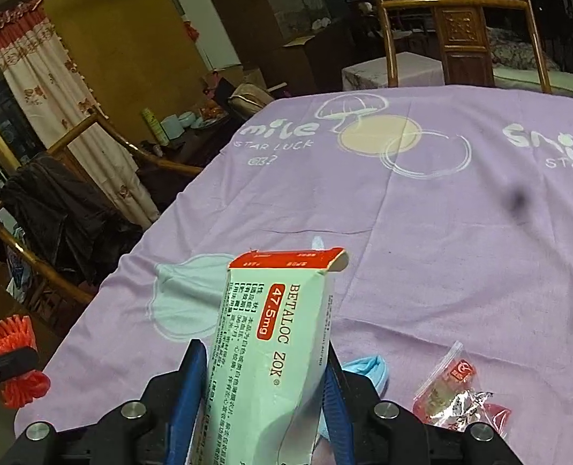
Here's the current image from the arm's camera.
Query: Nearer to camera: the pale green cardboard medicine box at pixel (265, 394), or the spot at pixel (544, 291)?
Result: the pale green cardboard medicine box at pixel (265, 394)
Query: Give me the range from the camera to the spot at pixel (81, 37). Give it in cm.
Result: 142.7 cm
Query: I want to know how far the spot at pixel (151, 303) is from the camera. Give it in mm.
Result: 411 mm
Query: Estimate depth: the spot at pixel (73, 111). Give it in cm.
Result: 147.2 cm
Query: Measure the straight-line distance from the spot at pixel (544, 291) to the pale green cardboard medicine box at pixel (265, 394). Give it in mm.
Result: 302 mm
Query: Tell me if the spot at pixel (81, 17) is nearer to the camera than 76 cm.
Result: no
